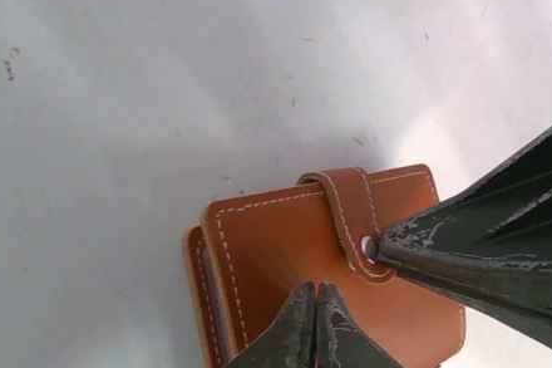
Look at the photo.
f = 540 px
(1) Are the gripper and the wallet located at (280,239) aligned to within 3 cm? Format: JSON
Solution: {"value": true}
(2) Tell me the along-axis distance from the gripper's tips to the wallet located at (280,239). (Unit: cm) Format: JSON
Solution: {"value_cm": 1.3}
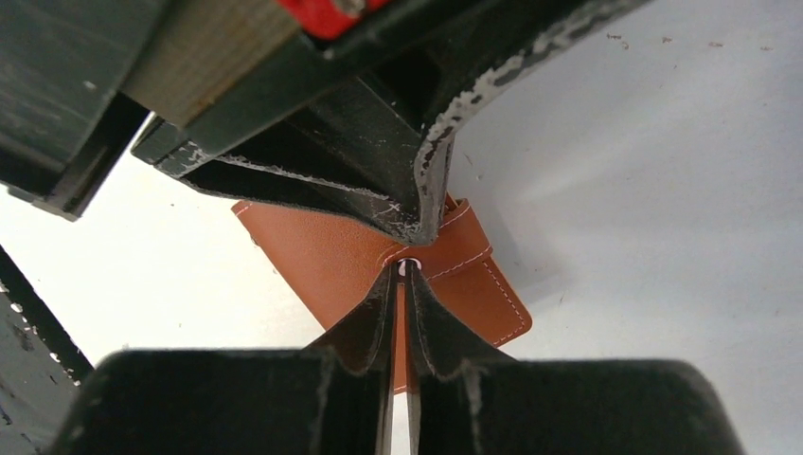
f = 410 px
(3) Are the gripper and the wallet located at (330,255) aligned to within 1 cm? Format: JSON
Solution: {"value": false}
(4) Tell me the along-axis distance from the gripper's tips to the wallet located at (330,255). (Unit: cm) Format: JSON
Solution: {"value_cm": 1.4}
